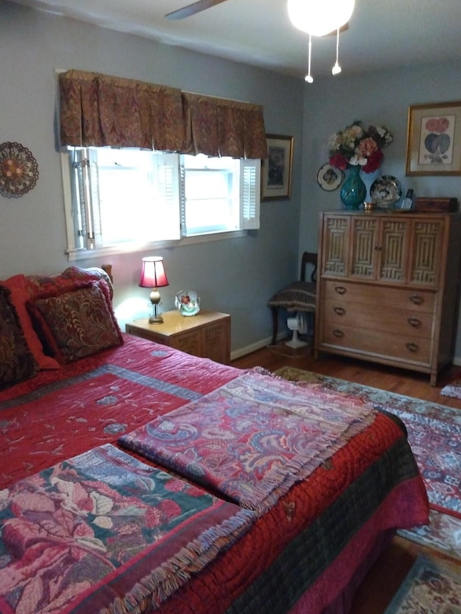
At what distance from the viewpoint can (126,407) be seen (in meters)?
2.07

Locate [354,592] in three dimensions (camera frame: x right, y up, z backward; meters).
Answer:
(0.46, -1.05, -1.87)

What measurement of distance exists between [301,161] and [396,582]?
3.80 metres

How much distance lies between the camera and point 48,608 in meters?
1.04

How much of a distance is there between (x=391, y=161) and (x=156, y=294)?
93.6 inches

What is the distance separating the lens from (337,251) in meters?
4.18

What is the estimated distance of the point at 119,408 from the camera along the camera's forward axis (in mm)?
2057

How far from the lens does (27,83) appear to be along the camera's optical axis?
2688mm

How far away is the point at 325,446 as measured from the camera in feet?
5.60

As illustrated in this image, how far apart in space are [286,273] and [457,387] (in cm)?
190

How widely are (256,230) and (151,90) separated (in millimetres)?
1622

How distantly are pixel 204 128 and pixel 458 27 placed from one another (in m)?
1.70

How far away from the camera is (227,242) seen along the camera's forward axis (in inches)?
166

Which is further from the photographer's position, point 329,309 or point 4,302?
point 329,309

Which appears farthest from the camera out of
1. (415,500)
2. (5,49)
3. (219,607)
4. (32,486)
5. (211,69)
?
(211,69)

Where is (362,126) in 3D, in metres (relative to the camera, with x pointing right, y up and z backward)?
(1.13, 1.55, -4.36)

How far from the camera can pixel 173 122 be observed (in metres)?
3.37

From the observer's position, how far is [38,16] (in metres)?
2.68

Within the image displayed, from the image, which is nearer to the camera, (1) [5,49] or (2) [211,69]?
(1) [5,49]

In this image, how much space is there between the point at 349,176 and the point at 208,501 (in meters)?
3.54

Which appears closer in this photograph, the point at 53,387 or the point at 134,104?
the point at 53,387

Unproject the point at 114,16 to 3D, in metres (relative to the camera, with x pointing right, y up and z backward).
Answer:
(-0.65, 1.62, -2.81)

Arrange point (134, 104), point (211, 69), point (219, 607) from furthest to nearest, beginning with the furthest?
1. point (211, 69)
2. point (134, 104)
3. point (219, 607)
